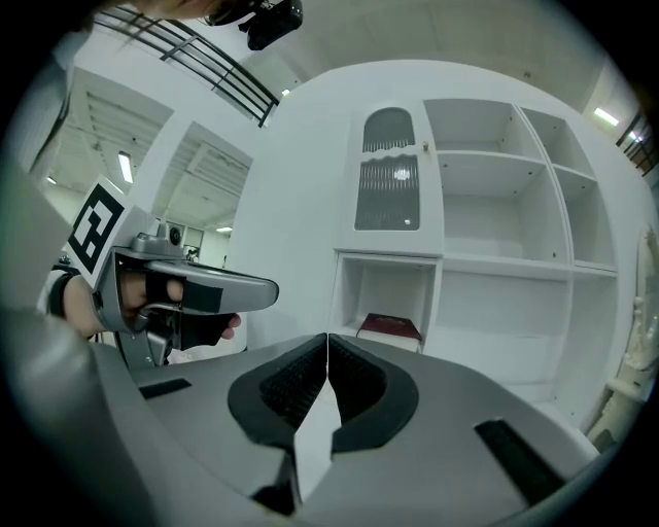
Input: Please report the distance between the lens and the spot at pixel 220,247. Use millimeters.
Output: 4962
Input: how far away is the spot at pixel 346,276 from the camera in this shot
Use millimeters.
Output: 491
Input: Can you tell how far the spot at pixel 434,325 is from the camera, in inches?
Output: 12.3
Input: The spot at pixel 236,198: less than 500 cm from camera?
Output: Yes
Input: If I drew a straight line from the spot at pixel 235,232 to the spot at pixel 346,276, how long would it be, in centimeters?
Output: 131.3
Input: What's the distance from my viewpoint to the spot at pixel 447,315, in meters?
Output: 0.484
